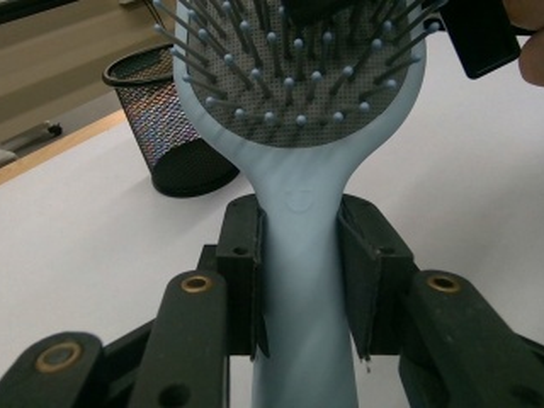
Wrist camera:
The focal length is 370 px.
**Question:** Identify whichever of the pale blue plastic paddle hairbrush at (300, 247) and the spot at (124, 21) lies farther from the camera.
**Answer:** the spot at (124, 21)

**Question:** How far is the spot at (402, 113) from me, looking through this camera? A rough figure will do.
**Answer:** 9 cm

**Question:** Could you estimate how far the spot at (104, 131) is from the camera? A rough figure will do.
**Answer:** 47 cm

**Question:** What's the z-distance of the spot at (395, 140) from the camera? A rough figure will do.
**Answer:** 32 cm

